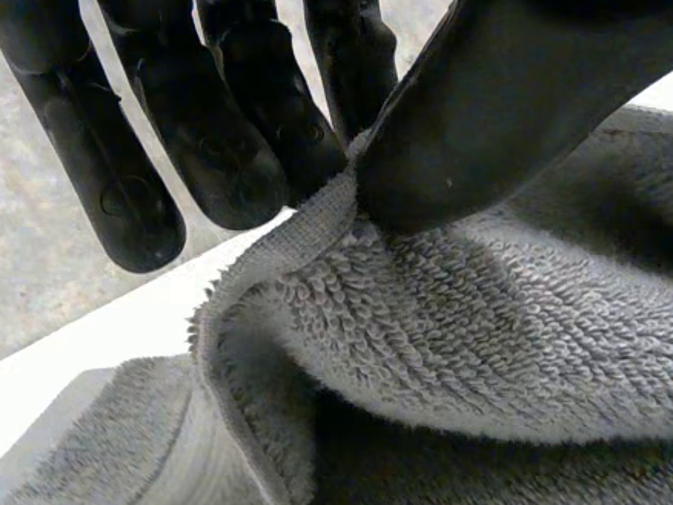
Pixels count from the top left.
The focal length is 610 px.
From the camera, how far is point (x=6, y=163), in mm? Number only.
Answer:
579
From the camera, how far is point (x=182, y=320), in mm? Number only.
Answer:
552
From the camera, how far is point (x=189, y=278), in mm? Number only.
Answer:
633
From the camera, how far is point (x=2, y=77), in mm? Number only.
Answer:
570
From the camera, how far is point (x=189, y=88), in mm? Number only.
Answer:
127
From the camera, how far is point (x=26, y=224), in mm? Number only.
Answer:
594
